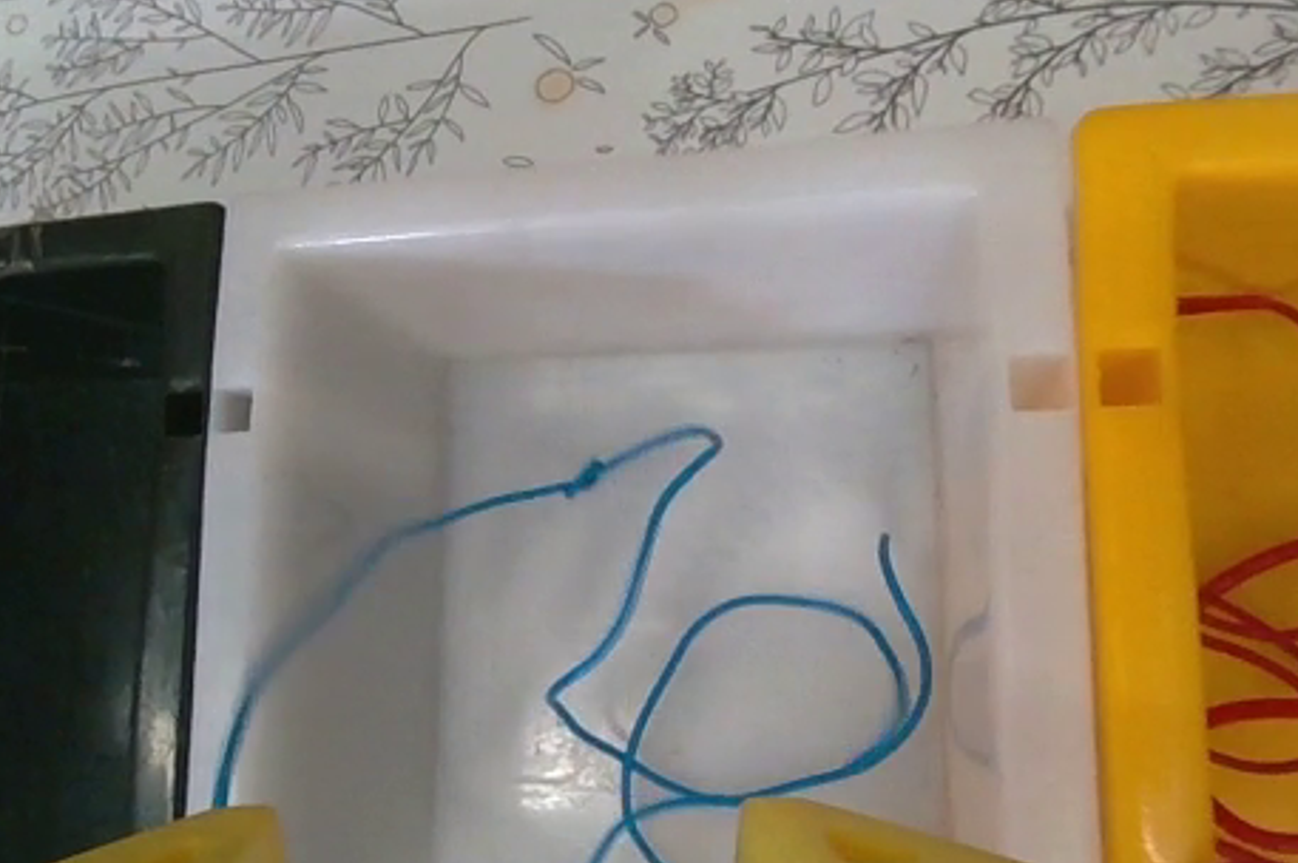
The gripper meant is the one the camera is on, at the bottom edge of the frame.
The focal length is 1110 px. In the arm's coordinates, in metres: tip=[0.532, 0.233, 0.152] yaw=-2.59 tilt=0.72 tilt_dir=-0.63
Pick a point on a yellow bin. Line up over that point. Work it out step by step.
Yellow bin: at (1236, 447)
Going straight down, the gripper lands at: (714, 752)
Error right in the image ≈ 0.093 m
Error up in the image ≈ 0.051 m
Image right, in the arm's axes = (cos(yaw), sin(yaw)) = (cos(-2.59), sin(-2.59)) = (-0.852, -0.524)
Image up, in the arm's axes = (-sin(yaw), cos(yaw)) = (0.524, -0.852)
Move = error right × image right + error up × image up = 0.093 × (-0.852, -0.524) + 0.051 × (0.524, -0.852) = (-0.053, -0.092) m
Target = tip + move = (0.532, 0.233) + (-0.053, -0.092) = (0.479, 0.141) m
Distance to move = √((-0.053)² + (-0.092)²) = 0.106 m
Already lined up (within 0.02 m)? 0.106 ≥ 0.02, so no
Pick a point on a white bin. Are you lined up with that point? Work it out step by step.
White bin: at (844, 305)
Going straight down, the gripper lands at: (714, 752)
Error right in the image ≈ 0.031 m
Error up in the image ≈ 0.075 m
Image right, in the arm's axes = (cos(yaw), sin(yaw)) = (cos(-2.59), sin(-2.59)) = (-0.852, -0.524)
Image up, in the arm's axes = (-sin(yaw), cos(yaw)) = (0.524, -0.852)
Move = error right × image right + error up × image up = 0.031 × (-0.852, -0.524) + 0.075 × (0.524, -0.852) = (0.013, -0.080) m
Target = tip + move = (0.532, 0.233) + (0.013, -0.080) = (0.545, 0.153) m
Distance to move = √(0.013² + (-0.080)²) = 0.081 m
Lined up (within 0.02 m)? 0.081 ≥ 0.02, so no
